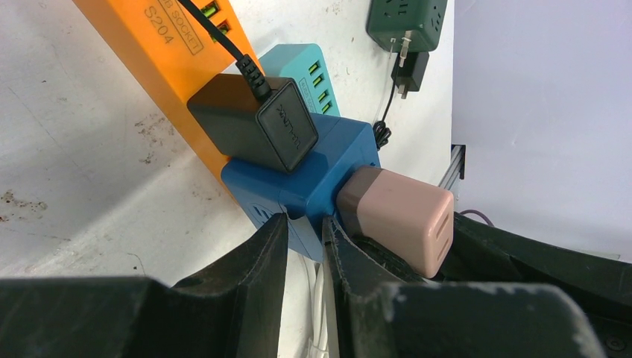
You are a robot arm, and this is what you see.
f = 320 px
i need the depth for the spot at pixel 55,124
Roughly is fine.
135 millimetres
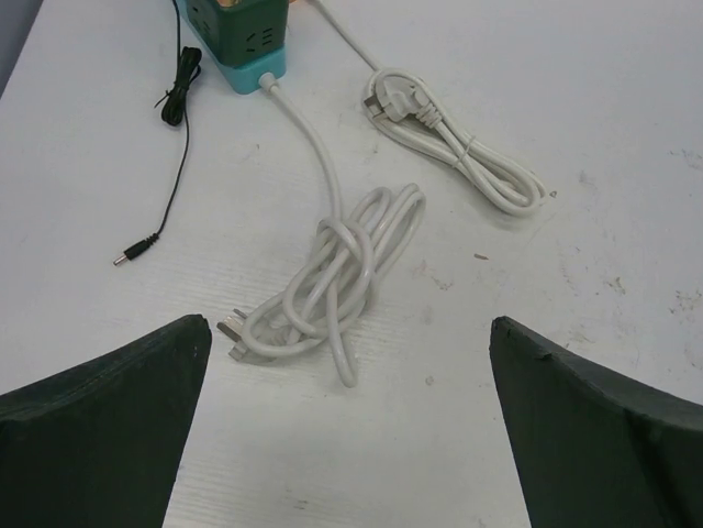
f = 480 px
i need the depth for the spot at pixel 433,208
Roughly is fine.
397 millimetres
